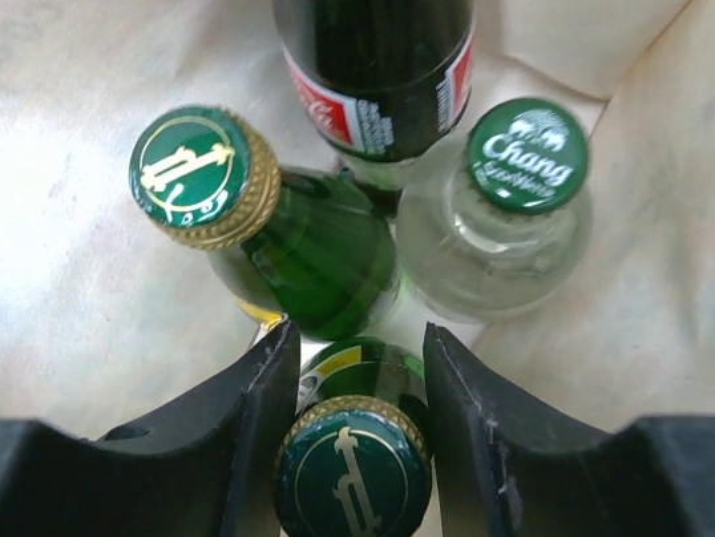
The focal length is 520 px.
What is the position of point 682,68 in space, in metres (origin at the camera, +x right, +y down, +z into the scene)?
(0.106, -0.065, 0.167)

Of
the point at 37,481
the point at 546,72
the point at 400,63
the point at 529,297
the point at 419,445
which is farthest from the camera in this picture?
the point at 546,72

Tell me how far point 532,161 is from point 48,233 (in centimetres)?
15.2

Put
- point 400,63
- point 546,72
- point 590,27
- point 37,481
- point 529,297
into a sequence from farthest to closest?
point 546,72 → point 590,27 → point 529,297 → point 400,63 → point 37,481

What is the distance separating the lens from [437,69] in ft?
0.455

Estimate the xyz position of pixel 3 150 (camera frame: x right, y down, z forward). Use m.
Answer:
(-0.101, -0.034, 0.151)

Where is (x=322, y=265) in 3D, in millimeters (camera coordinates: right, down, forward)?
(-11, -1, 161)

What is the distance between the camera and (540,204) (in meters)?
0.110

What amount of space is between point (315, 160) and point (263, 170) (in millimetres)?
163

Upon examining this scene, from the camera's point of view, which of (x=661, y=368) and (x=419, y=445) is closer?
(x=419, y=445)

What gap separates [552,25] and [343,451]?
194mm

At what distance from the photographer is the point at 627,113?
0.732ft

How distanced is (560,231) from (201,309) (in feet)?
0.571

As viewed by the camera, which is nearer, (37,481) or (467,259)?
(37,481)

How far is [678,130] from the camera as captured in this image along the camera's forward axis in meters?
0.161

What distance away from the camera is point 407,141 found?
166 millimetres

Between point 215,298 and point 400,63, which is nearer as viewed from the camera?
point 400,63

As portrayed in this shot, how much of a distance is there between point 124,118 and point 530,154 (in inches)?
5.27

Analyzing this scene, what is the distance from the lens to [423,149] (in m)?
0.176

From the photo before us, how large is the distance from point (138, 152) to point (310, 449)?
6.6cm

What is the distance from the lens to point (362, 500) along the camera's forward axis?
0.308ft

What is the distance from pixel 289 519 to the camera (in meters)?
0.094

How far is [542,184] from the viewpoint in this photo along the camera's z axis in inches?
4.34
